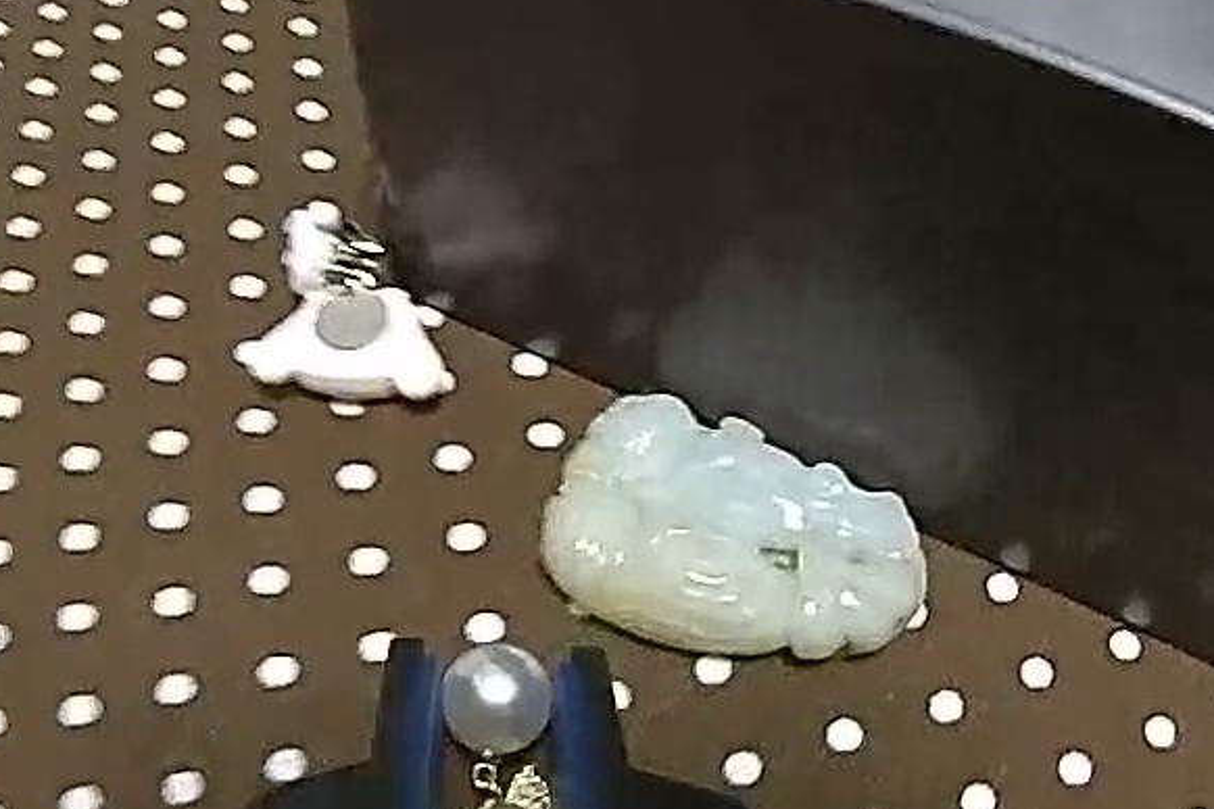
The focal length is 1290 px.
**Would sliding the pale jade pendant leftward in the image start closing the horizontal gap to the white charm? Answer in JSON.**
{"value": "yes"}

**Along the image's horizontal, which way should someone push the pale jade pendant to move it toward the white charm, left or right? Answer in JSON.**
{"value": "left"}

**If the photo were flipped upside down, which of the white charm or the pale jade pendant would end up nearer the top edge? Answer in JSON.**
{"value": "the pale jade pendant"}

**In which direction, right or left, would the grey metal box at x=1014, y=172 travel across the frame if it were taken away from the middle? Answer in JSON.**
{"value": "right"}

